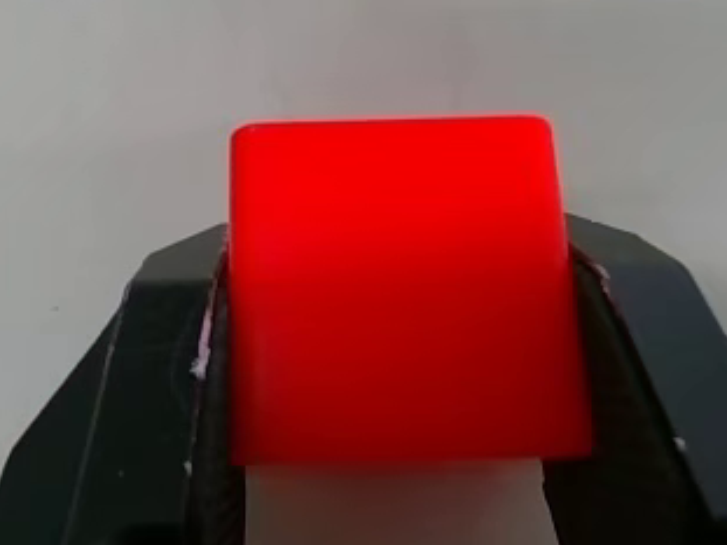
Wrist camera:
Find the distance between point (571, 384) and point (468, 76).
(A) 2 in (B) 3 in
A
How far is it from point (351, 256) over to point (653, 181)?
2 in
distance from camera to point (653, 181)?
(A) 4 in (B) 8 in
A
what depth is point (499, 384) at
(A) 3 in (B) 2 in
A
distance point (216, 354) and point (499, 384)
1 in
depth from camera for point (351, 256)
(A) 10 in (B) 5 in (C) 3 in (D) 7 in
C
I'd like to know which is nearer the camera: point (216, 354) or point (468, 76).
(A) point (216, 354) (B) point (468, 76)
A
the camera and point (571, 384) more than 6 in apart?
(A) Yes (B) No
B
